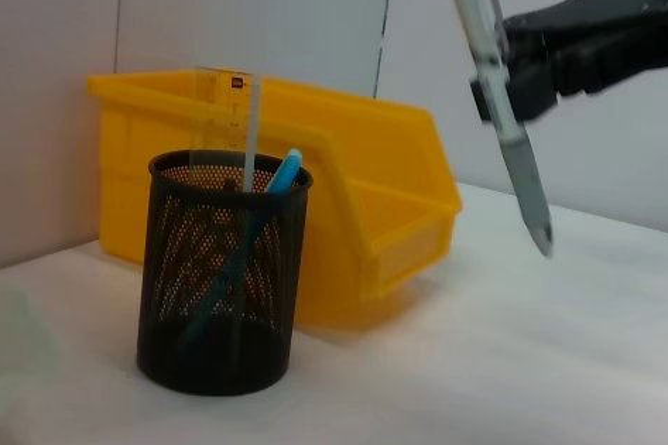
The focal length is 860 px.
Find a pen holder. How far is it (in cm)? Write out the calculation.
Position in the image: (222, 243)
Edges: (144, 268), (296, 279)
Apparent span = √((296 − 144)² + (279 − 268)²) = 152 px
Actual span ≈ 7.5 cm
Distance from the camera = focal length × actual span / apparent span = 860 × 7.5 / 152 = 42.4 cm
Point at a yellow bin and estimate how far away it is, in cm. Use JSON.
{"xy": [384, 205], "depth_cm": 60.0}
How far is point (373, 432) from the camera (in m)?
0.406
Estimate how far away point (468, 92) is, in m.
0.909
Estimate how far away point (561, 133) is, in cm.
87.3
